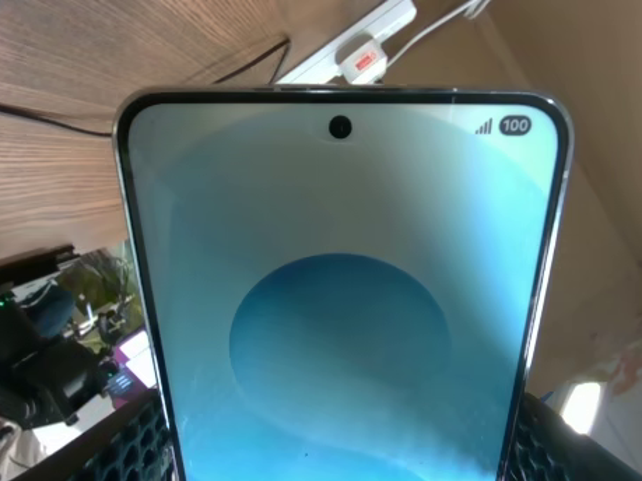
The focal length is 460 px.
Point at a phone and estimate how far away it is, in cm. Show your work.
Pixel: (344, 210)
Edge pixels: (143, 295), (541, 295)
Size in pixels = 541 - 143 = 398 px
Real size ≈ 6.7 cm
Depth = focal length × real size / size in pixels = 460 × 6.7 / 398 = 7.7 cm
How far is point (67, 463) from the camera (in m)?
0.062
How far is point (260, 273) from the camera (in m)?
0.075
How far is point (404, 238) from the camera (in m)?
0.073
